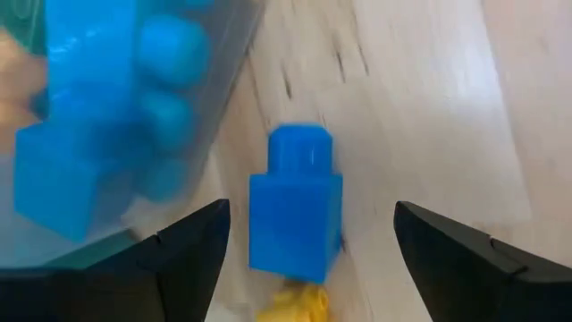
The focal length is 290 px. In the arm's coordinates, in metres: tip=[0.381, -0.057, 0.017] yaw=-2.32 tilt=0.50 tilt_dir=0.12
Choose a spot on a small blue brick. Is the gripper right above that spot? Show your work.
Small blue brick: pixel (295, 193)
Spot straight below the gripper: (314, 211)
Gap right in the picture ≈ -0.008 m
Gap up in the picture ≈ 0.007 m
Picture right, in the arm's axes = (cos(yaw), sin(yaw)) = (cos(-2.32), sin(-2.32)) = (-0.681, -0.732)
Picture up, in the arm's axes = (-sin(yaw), cos(yaw)) = (0.732, -0.681)
Move = gap right × picture right + gap up × picture up = -0.008 × (-0.681, -0.732) + 0.007 × (0.732, -0.681) = (0.011, 0.001) m
New position = tip + move = (0.381, -0.057) + (0.011, 0.001) = (0.392, -0.056) m
Length of the move = √(0.011² + 0.001²) = 0.011 m
Lined up (within 0.02 m)? 0.011 < 0.02, so yes
